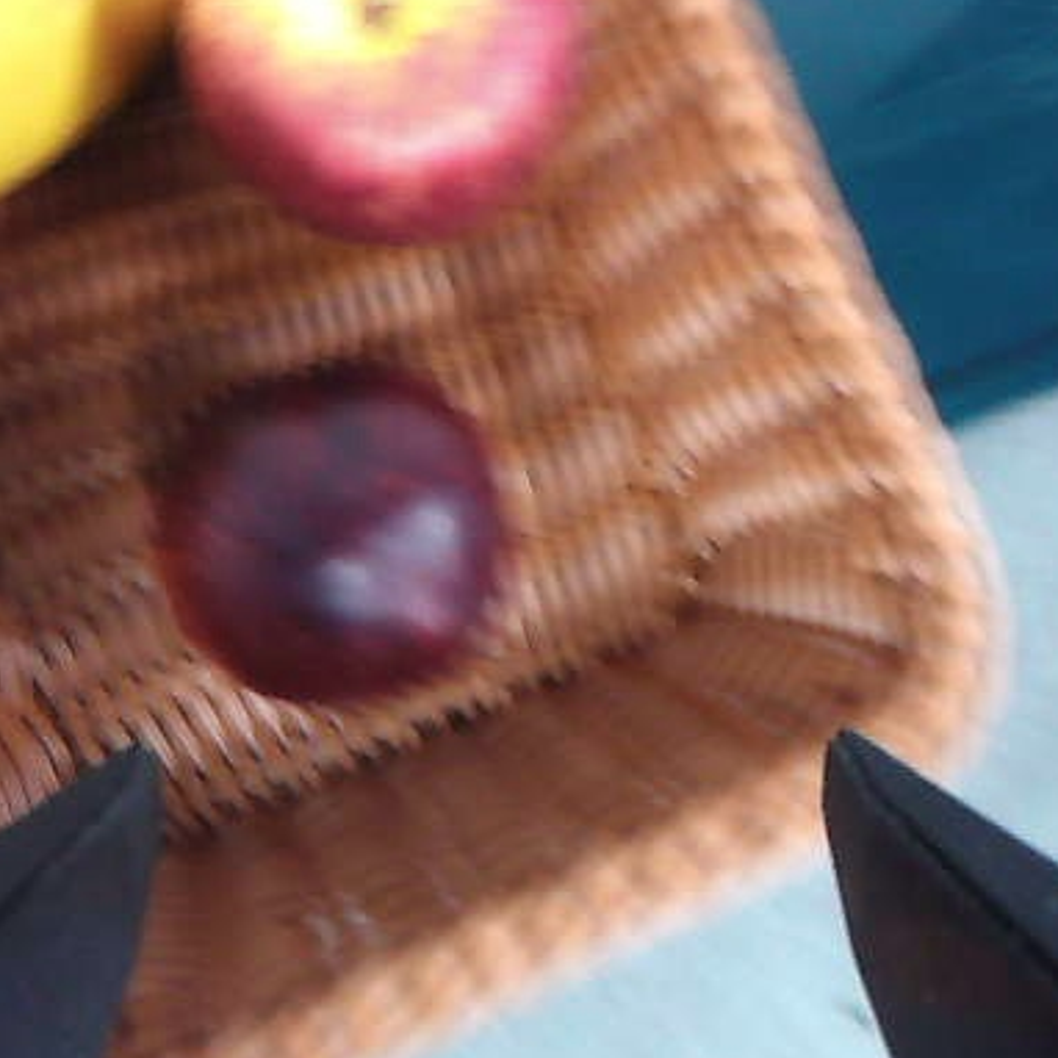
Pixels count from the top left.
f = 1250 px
**What's the minimum gripper opening that fits around the plum at column 333, row 533 (millimeters)?**
57 millimetres

**Find the distance between the basket at column 754, row 527 and the apple at column 378, row 15. I need it in millimeters.**
119 millimetres

**Given the basket at column 754, row 527 and the apple at column 378, row 15, return the one farther from the camera.**
the basket

